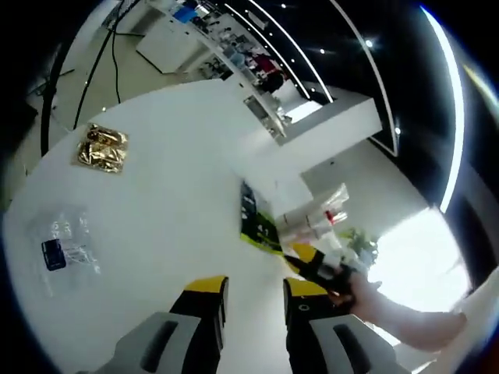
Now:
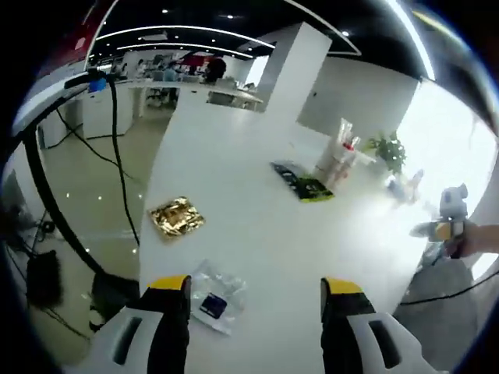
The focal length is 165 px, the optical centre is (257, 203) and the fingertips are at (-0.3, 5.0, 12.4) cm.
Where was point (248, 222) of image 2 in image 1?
[161, 209]
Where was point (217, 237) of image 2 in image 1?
[116, 196]
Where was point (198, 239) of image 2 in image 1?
[100, 182]
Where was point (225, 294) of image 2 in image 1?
[69, 254]
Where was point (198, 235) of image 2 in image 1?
[103, 179]
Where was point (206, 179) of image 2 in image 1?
[165, 141]
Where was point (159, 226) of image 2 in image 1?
[84, 142]
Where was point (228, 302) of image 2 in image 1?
[67, 264]
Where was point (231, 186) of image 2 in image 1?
[182, 166]
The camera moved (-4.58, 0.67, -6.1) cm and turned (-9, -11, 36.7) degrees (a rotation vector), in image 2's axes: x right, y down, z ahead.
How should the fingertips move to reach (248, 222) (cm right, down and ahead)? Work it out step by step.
In image 1: (161, 209)
Lens distortion: too large to triangulate
Estimated depth ≈ 23.8 cm
Right of the camera = (x - centre x) * depth / focal length = (248 - 257) * 23.8 / 165 = -1.3 cm
Down from the camera = (y - centre y) * depth / focal length = (222 - 203) * 23.8 / 165 = 2.7 cm
Offset = (right, down, depth) - fingertips = (-1.3, 2.7, 23.8) - (-0.3, 5.0, 12.4) = (-1.0, -2.3, 11.4) cm
Would closing now pinch that exact spot? no
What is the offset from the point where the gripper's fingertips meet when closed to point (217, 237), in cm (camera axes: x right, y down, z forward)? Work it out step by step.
In image 1: (116, 196)
Lens distortion: too large to triangulate
Estimated depth ≈ 20.3 cm
Right of the camera ≈ -5.1 cm
Down from the camera ≈ 4.3 cm
Offset = (right, down, depth) - fingertips = (-5.1, 4.3, 20.3) - (-0.3, 5.0, 12.4) = (-4.8, -0.7, 7.9) cm
Would closing now pinch that exact spot? no
